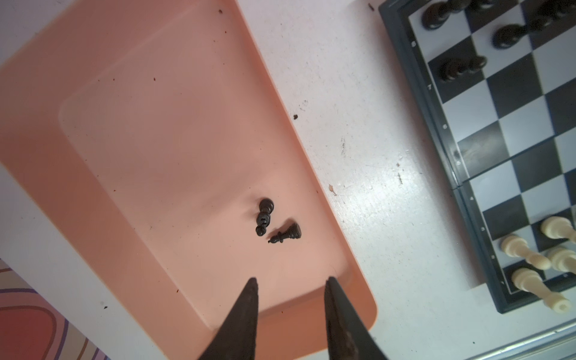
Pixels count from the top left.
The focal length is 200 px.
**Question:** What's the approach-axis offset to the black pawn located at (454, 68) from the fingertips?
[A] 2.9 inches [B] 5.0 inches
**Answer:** A

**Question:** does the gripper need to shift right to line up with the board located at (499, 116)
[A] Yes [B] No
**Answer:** A

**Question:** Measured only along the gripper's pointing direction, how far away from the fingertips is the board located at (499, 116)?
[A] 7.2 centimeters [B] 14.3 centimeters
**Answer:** A

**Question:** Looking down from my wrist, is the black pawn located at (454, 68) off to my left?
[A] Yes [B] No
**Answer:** B

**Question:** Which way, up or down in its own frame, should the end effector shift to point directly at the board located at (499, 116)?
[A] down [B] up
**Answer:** B

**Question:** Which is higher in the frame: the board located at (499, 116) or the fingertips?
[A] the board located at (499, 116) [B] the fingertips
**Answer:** A

